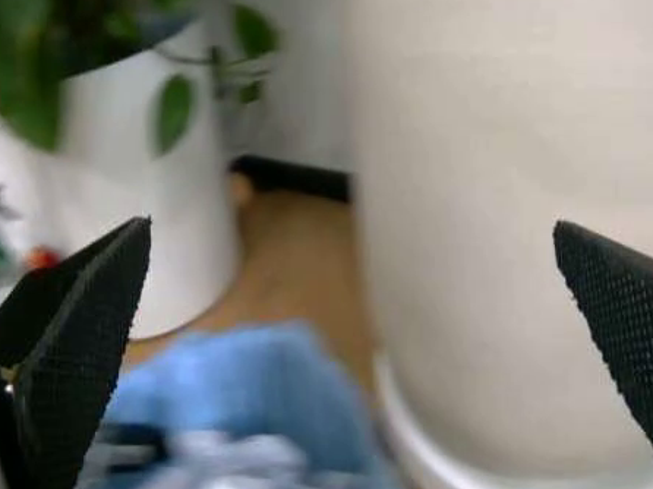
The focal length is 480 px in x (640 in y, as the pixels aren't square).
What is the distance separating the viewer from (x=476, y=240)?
39.2 centimetres

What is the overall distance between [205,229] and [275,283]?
0.18m

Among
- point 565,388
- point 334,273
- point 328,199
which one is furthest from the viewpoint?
point 328,199

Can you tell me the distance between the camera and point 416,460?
54.6cm

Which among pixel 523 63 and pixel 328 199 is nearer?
pixel 523 63

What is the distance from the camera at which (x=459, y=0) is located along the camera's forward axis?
33.5cm

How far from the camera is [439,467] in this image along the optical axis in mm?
530

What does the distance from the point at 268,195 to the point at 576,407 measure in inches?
34.90

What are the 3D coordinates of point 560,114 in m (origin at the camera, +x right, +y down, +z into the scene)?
(0.159, -0.066, 0.326)

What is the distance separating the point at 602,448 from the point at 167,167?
678 millimetres

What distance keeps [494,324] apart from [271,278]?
645 millimetres

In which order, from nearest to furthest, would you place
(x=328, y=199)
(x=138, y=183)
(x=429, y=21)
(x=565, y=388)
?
(x=429, y=21)
(x=565, y=388)
(x=138, y=183)
(x=328, y=199)

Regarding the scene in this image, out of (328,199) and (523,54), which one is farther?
(328,199)

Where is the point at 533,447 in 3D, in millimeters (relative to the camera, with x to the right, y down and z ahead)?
(201, 147, 468)

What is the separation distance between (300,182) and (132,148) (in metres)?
0.53

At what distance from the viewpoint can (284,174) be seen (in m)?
1.25

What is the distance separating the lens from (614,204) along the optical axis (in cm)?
33.4

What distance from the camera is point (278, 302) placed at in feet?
3.14

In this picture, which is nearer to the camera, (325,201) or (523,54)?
(523,54)

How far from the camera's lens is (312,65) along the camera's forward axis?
1.12 meters

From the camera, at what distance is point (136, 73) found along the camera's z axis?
0.72 m

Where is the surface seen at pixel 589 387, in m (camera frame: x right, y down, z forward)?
(0.219, 0.089, 0.404)

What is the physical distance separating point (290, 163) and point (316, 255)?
0.30 m
